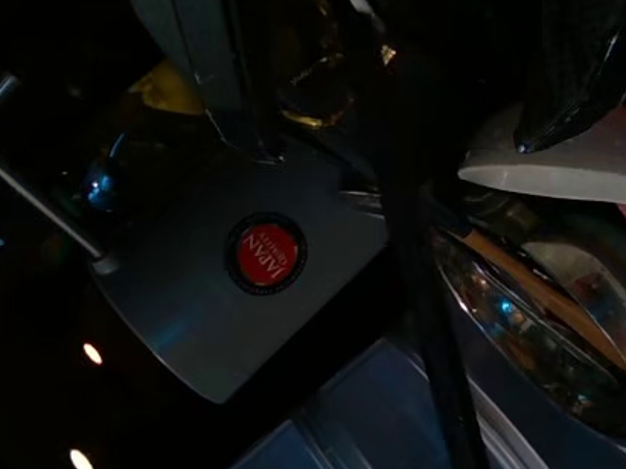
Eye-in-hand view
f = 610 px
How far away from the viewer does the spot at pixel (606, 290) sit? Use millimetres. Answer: It's 278 mm away.
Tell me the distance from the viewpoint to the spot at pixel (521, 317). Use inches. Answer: Depth: 15.2 in.
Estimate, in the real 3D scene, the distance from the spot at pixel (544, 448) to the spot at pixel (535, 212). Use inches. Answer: I'd say 9.8 in.
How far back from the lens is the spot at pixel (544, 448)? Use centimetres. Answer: Estimated at 44.9 cm.
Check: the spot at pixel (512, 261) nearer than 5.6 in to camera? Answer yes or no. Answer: no
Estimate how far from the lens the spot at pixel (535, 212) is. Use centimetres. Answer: 28.7 cm.
